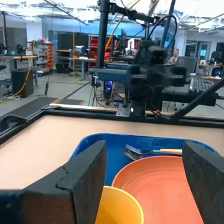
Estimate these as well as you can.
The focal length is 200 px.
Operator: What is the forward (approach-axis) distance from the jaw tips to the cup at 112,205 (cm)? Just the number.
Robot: 12.1
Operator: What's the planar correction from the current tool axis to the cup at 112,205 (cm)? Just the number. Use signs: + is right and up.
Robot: (-3.0, -15.7)
